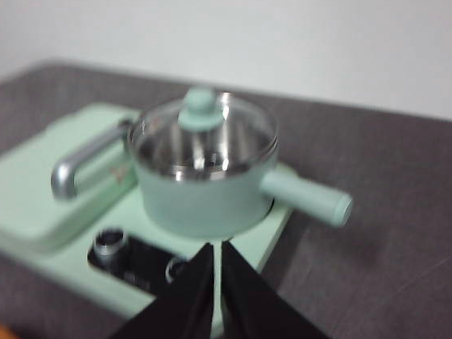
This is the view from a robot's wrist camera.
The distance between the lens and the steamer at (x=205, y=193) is 13 in.
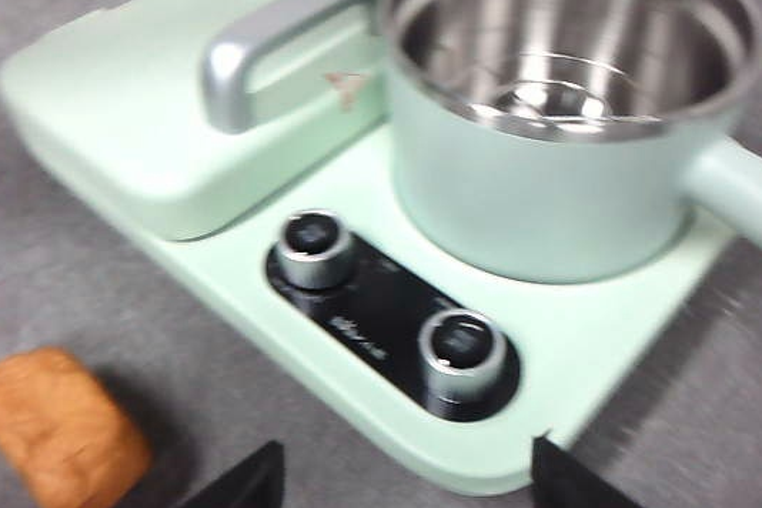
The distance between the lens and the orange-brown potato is 10 in.
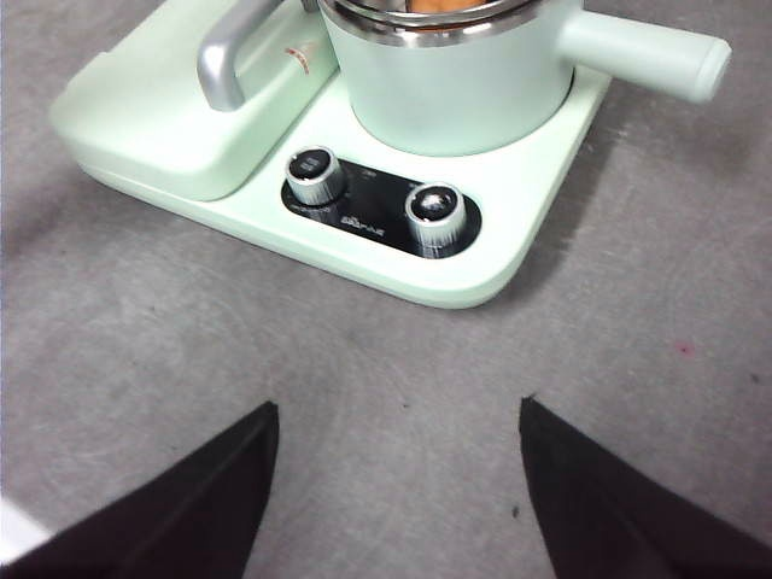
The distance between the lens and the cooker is 12 in.
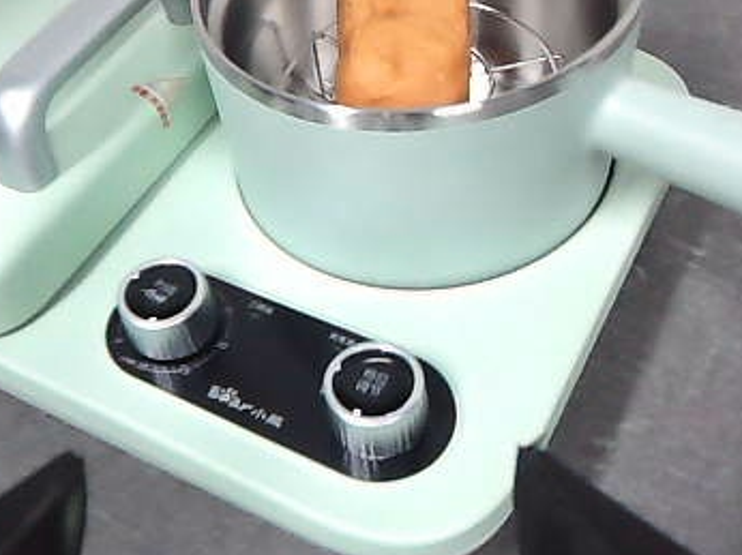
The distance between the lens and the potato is 13 in.
